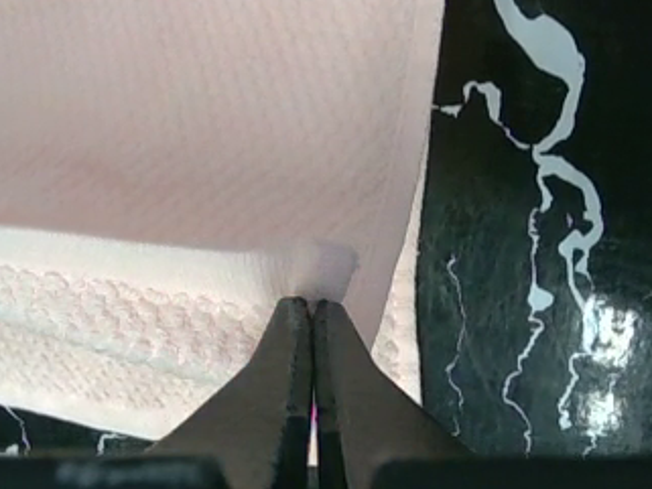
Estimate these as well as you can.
Relative to the camera, is point (200, 96) farther off than point (275, 331)? True or false?
true

Point (571, 437) or point (114, 427): which one is nearer the camera?
point (571, 437)

Estimate depth: point (496, 339).
23.5 cm

From the camera, how far is point (49, 167)?
23.1 cm

Say how far point (455, 356) is from point (200, 96).
10.8 cm

Point (455, 356) is how far from the camera?
24.1 cm

Estimate the real-world distance between point (49, 167) and point (275, 331).
13.3 cm

